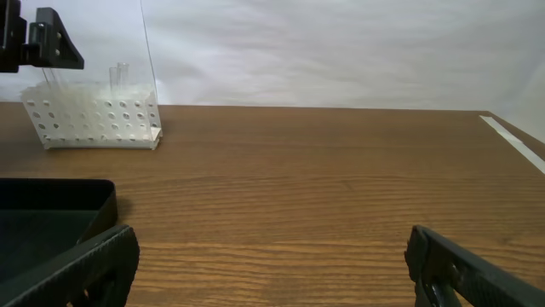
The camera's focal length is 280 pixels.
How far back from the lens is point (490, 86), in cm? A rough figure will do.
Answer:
~63cm
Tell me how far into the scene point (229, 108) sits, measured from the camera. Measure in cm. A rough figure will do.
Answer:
~61cm
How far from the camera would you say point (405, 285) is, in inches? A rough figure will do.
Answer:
~11in
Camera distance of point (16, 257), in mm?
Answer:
~279mm
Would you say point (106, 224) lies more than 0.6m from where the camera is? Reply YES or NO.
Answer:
NO
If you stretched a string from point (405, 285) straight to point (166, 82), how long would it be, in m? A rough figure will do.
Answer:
~0.56m
